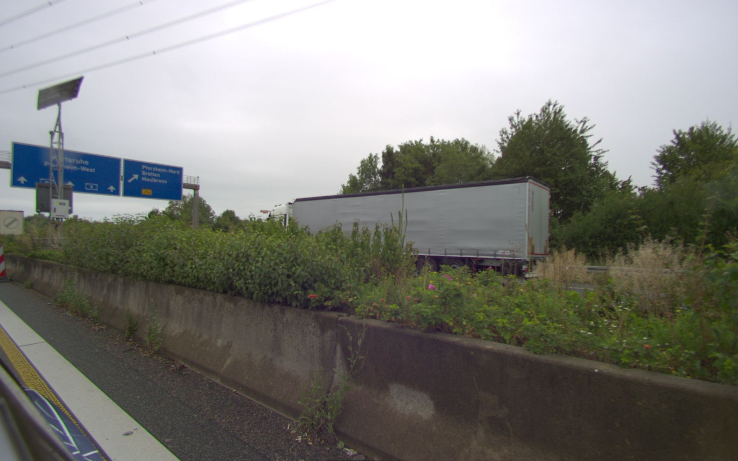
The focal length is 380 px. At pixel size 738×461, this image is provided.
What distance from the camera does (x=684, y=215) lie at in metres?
17.9

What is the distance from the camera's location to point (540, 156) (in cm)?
2592

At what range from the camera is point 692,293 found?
2.94 metres

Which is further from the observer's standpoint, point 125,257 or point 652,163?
point 652,163

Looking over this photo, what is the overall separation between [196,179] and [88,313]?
47283mm

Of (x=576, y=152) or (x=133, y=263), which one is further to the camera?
(x=576, y=152)

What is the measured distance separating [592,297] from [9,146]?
48543mm

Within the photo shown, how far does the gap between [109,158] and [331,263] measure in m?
48.7

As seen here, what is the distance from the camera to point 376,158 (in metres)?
42.6

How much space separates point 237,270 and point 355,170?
3855 centimetres

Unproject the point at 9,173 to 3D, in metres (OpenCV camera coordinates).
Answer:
(-33.29, -5.07, 36.05)

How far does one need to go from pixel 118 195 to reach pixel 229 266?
155ft

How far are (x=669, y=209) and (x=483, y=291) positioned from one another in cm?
1273

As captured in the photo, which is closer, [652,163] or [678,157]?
[678,157]

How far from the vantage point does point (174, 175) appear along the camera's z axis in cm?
4796

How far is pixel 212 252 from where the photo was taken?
498 centimetres

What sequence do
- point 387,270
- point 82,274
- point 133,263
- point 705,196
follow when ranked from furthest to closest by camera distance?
point 705,196, point 82,274, point 133,263, point 387,270

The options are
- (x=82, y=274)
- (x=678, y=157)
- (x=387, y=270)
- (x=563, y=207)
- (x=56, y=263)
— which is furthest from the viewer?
(x=678, y=157)

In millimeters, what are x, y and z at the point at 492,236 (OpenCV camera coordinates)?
(4925, 249, 14609)

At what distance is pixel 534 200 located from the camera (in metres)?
13.6

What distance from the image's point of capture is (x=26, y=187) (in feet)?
122

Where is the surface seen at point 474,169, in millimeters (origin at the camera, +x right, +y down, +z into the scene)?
(10925, -5685, 37597)

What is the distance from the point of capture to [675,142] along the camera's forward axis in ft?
82.4
